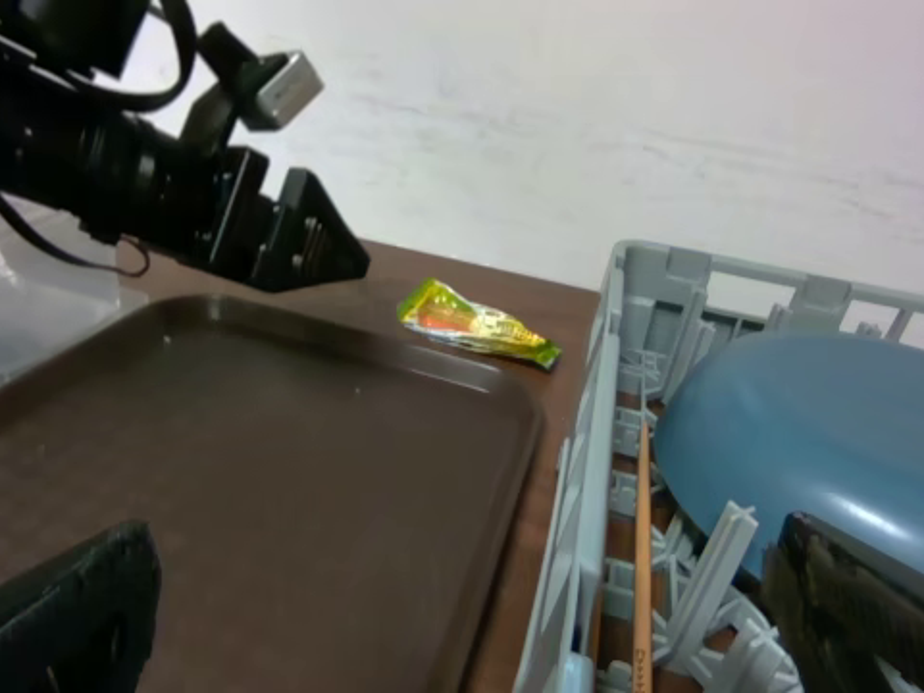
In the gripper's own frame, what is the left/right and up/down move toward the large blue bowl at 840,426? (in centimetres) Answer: 16.3 centimetres to the right, 7.0 centimetres down
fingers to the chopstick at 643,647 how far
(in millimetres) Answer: 190 millimetres
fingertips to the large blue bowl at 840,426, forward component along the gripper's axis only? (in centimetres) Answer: 15.4 centimetres
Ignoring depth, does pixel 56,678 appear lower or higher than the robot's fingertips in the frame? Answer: lower
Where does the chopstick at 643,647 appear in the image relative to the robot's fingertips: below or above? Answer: below
